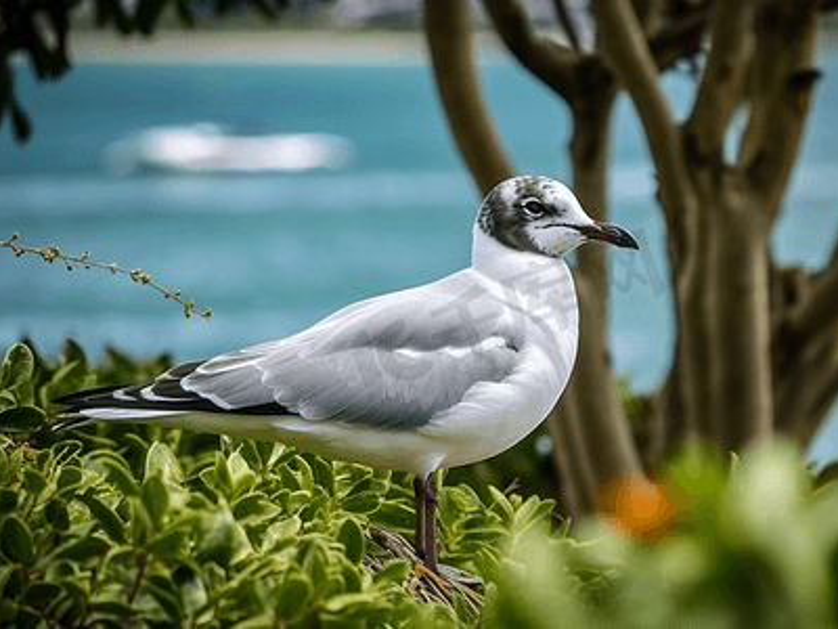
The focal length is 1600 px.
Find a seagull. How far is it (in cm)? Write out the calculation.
Position in the image: (403, 357)
Endpoints: (59, 428), (637, 244)
Size in the image = sqrt((637 - 59)**2 + (428 - 244)**2) = 607 px
Physical size ~ 36.0 cm
Distance from the camera = focal length * physical size / size in the image = 1600 * 36.0 / 607 = 94.9 cm
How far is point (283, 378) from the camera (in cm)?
93.5
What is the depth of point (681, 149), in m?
1.417
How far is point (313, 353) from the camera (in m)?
0.953
